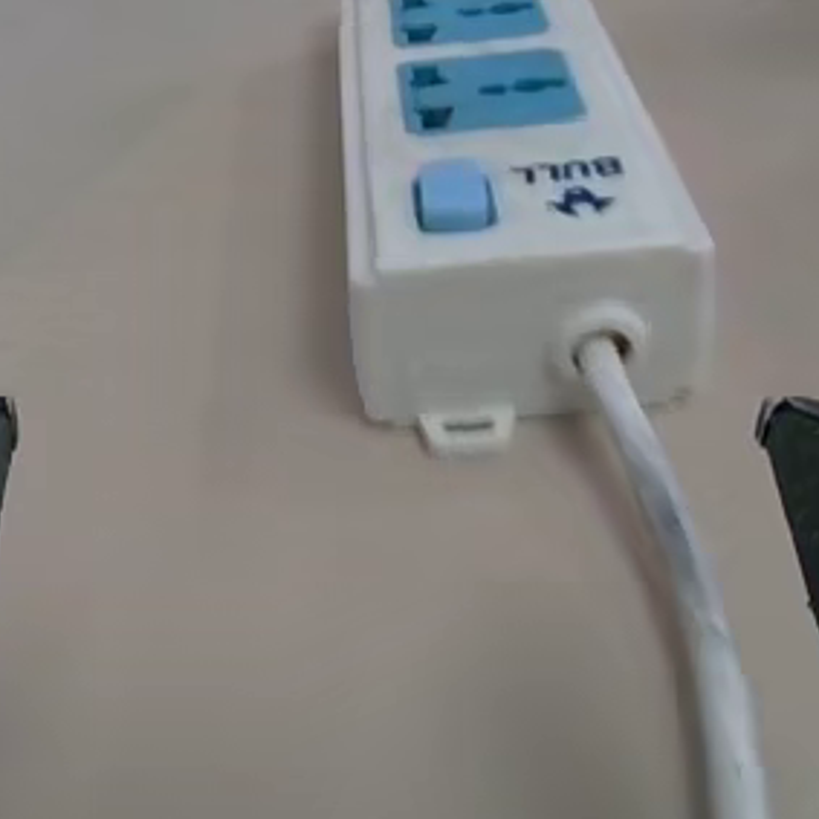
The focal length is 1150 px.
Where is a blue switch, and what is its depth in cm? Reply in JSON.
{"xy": [455, 204], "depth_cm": 18.0}
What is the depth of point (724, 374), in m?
0.20
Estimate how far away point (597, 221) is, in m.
0.18
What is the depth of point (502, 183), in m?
0.19
